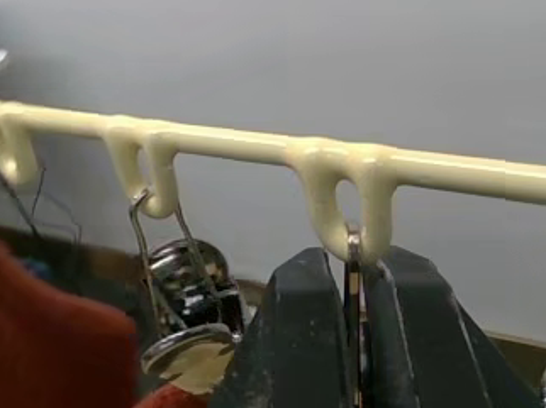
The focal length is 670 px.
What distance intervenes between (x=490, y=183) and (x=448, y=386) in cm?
3.6

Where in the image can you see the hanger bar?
[424, 173]

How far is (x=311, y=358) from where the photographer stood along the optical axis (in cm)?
7.1

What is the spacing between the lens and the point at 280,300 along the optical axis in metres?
0.081

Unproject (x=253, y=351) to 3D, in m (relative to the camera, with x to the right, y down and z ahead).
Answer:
(-0.002, 0.016, 0.074)

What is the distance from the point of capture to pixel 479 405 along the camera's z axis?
6.5 cm

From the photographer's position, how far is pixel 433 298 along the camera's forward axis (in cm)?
7.9

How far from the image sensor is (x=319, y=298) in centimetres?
8.1

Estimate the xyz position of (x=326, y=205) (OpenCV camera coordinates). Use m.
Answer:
(0.009, 0.000, 0.108)

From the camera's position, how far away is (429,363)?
6.9 cm

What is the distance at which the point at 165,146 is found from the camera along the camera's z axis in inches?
4.91

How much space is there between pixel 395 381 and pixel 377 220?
0.114 ft

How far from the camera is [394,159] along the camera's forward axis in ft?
0.321
